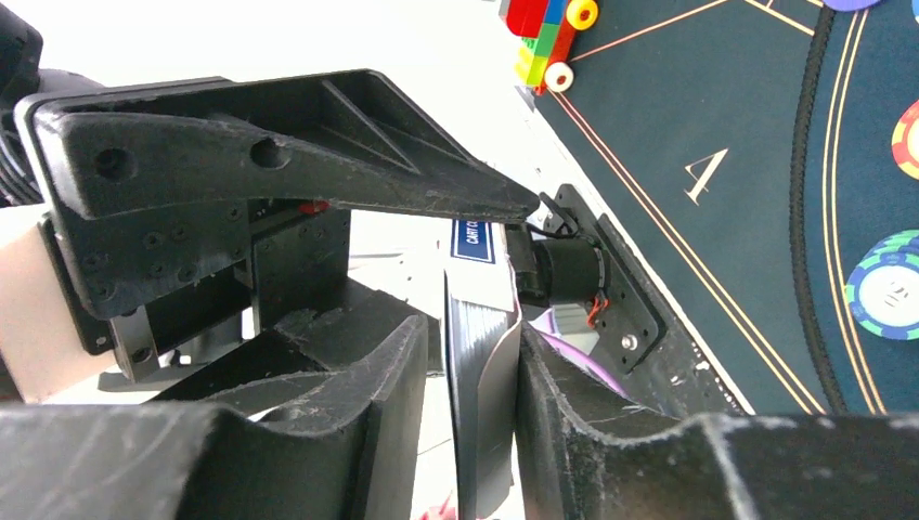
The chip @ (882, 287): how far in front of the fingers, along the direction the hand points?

5.7 cm

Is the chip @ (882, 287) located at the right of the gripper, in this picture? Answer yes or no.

yes

